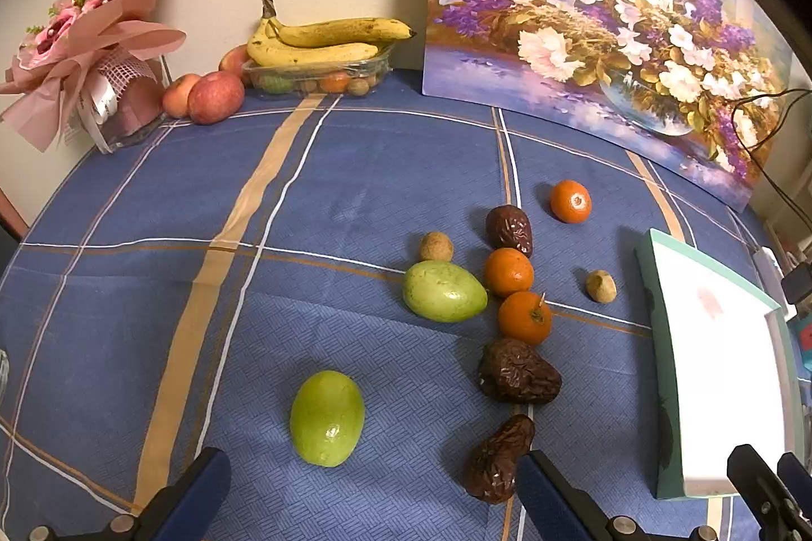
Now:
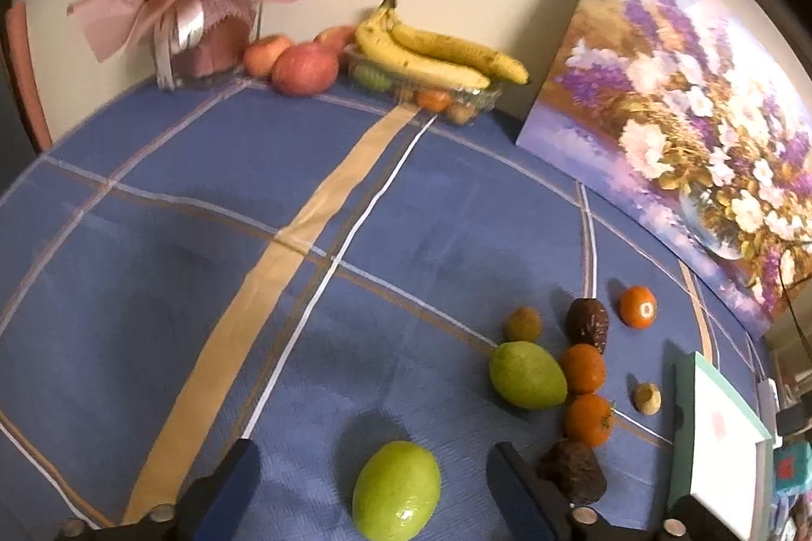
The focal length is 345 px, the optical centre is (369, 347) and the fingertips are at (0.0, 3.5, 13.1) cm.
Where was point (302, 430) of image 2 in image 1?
[251, 386]
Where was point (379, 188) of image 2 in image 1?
[291, 176]
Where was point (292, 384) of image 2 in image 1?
[238, 353]
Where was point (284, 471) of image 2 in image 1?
[243, 423]
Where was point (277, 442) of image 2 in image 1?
[234, 401]
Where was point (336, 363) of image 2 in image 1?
[270, 326]
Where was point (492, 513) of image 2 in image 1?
[438, 426]
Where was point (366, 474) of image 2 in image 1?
[295, 406]
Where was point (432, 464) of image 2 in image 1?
[345, 383]
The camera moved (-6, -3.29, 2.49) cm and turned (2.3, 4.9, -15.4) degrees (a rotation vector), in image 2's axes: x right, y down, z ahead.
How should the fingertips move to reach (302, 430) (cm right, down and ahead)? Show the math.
Match in image 1: (251, 386)
Lens distortion: small
With the camera's turn undone = (251, 386) rotated by (-2.3, -4.9, 15.4) degrees = (208, 363)
Shift in x = 208 - 302 = -94 px
Pixels from centre = 208 - 369 = -161 px
Depth = (focal length × move right - pixels from centre × move ahead) / shift = (345 × (-6) - (-161) × 2.49) / (-94) = (-2070 - (-400.89)) / (-94) = -1669.11 / (-94) = 17.8 cm
Right of the camera ≈ -3.6 cm
Down from the camera ≈ 4.4 cm
Offset = (right, down, depth) - fingertips = (-3.6, 4.4, 17.8) - (0.0, 3.5, 13.1) = (-3.6, 0.9, 4.7) cm
Between the fingers? no
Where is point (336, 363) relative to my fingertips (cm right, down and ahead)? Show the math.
Match in image 1: (270, 326)
Lens distortion: small
With the camera's turn undone = (270, 326) rotated by (-2.3, -4.9, 15.4) degrees = (246, 309)
Shift in x = 246 - 336 = -90 px
Pixels from centre = 246 - 369 = -123 px
Depth = (focal length × move right - pixels from centre × move ahead) / shift = (345 × (-6) - (-123) × 2.49) / (-90) = (-2070 - (-306.27)) / (-90) = -1763.73 / (-90) = 19.6 cm
Right of the camera = (x - centre x) × depth / focal length = (336 - 369) × 19.6 / 345 = -1.9 cm
Down from the camera = (y - centre y) × depth / focal length = (363 - 347) × 19.6 / 345 = 0.9 cm
Offset = (right, down, depth) - fingertips = (-1.9, 0.9, 19.6) - (0.0, 3.5, 13.1) = (-1.9, -2.6, 6.5) cm
Between the fingers? no
